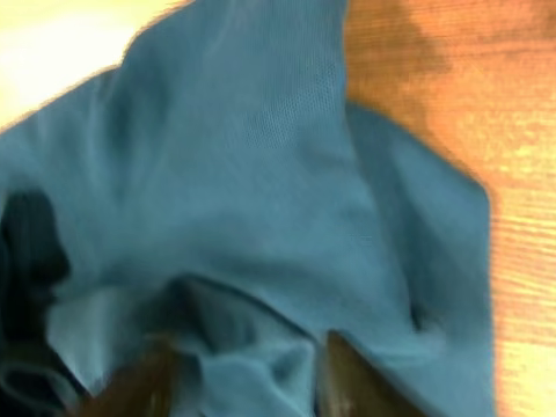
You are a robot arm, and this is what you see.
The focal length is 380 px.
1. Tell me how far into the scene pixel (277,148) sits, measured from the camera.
About 18.3 centimetres from the camera.
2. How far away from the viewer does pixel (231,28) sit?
About 17.9 centimetres.
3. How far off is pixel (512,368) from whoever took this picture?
The depth is 18.3 centimetres.
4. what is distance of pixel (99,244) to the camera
About 23.1 centimetres from the camera.
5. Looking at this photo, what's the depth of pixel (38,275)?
Around 25.1 centimetres.
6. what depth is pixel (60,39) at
22.1 centimetres, roughly.
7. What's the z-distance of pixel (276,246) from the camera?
Roughly 19.3 centimetres from the viewpoint.
